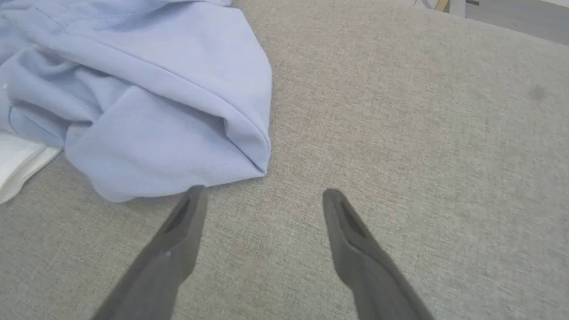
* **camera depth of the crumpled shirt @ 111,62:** 15.8 cm
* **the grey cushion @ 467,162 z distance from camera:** 20.6 cm
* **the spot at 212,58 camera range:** 18.9 cm
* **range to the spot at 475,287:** 16.7 cm
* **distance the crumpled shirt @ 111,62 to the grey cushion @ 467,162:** 23.2 cm
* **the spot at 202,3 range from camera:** 23.4 cm
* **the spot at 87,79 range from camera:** 16.3 cm
